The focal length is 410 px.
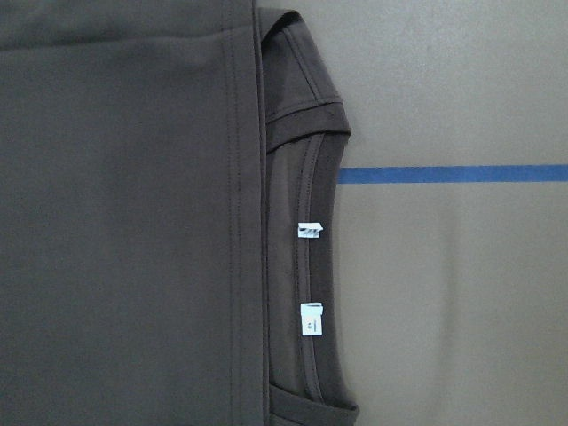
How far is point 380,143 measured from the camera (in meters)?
0.25

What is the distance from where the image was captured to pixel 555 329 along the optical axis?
237 millimetres

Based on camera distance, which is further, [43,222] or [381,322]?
[43,222]

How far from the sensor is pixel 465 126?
0.25 meters

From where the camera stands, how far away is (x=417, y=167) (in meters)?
0.25

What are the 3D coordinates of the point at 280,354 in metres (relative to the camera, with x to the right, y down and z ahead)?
(-0.003, 0.086, 0.248)

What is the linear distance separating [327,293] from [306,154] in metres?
0.09

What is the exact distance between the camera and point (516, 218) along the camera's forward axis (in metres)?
0.24

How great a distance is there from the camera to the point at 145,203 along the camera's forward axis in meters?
0.26

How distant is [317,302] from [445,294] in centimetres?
7.6

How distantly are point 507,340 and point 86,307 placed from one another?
0.848ft

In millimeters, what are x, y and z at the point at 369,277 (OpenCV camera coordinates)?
(51, 40, 248)

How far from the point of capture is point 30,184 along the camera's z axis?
0.27 meters

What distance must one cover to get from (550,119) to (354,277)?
149mm

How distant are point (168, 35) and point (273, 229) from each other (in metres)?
0.14

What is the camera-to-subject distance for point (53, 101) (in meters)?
0.27

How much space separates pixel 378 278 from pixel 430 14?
0.17 meters

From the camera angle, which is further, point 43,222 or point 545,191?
point 43,222

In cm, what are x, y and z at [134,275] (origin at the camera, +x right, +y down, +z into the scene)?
(-9.6, 4.1, 26.1)

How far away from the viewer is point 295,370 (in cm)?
24.7

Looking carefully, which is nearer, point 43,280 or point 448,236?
point 448,236
